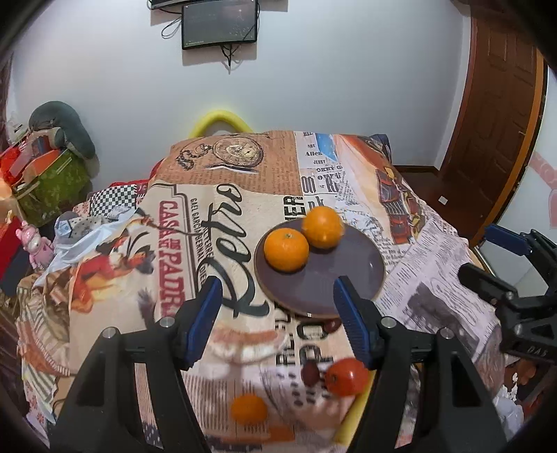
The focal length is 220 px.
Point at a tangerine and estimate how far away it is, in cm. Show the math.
Pixel: (285, 247)
Edges: (263, 250), (308, 250)
Size in pixels = 308 - 263 = 45 px
Real size ≈ 6.1 cm
Depth = focal length × real size / size in pixels = 220 × 6.1 / 45 = 29.8 cm
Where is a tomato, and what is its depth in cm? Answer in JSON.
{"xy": [347, 378], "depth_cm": 16.3}
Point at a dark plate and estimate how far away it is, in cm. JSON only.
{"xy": [304, 291], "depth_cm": 27.2}
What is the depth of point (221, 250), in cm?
31.2
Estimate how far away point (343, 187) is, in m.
0.472
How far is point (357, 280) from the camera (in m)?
0.282
